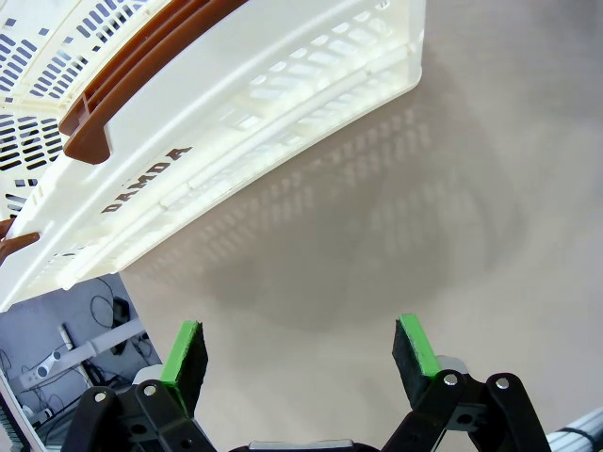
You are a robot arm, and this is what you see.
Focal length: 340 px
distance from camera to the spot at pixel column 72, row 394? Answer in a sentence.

Seen from the camera, the spot at pixel column 72, row 394 lies at a depth of 173.2 cm.

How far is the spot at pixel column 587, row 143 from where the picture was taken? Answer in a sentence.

The depth of the spot at pixel column 587, row 143 is 20.6 cm.

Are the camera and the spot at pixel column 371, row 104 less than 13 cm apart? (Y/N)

N.

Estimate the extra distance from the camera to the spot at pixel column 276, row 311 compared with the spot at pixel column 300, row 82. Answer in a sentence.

The range offset of the spot at pixel column 276, row 311 beyond the spot at pixel column 300, row 82 is 14.1 cm.

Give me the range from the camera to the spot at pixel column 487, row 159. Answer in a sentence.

The estimated depth of the spot at pixel column 487, row 159 from the camera is 23.7 cm.

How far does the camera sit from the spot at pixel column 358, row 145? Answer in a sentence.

The spot at pixel column 358, row 145 sits 26.7 cm from the camera.

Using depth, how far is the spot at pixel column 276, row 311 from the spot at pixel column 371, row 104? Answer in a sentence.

Measured point to point, the spot at pixel column 276, row 311 and the spot at pixel column 371, row 104 are 19.5 cm apart.

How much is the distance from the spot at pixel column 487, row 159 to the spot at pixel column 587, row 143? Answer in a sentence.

Measured point to point, the spot at pixel column 487, row 159 and the spot at pixel column 587, row 143 are 10.0 cm apart.

